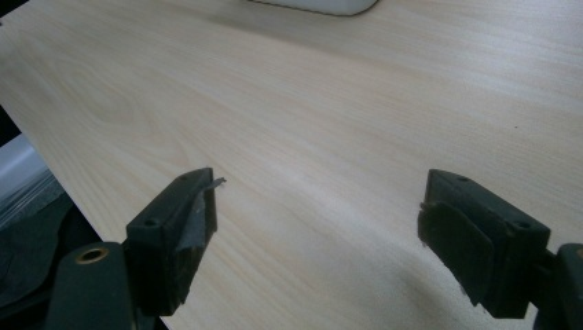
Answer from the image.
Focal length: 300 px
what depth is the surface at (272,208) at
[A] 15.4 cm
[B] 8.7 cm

A

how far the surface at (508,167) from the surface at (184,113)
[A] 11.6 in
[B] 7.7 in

B

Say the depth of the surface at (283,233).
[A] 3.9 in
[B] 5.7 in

B

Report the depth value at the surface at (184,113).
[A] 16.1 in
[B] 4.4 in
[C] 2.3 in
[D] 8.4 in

D

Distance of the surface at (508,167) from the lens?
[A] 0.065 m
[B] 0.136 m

B

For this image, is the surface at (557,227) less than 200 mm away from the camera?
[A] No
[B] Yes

B

